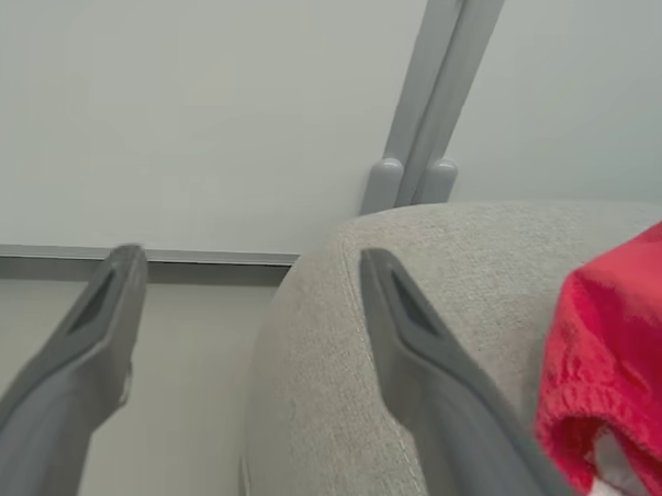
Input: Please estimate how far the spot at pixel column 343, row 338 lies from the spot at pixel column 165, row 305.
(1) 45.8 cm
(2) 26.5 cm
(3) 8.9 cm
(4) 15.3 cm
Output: 1
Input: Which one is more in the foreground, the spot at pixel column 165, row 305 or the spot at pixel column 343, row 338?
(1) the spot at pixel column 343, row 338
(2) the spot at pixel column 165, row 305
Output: 1
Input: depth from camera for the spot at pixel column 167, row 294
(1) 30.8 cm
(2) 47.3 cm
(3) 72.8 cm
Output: 3
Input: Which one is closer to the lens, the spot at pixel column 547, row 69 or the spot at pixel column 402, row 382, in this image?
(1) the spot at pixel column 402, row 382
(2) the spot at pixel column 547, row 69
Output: 1
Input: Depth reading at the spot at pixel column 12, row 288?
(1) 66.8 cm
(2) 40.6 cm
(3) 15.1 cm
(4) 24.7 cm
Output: 1
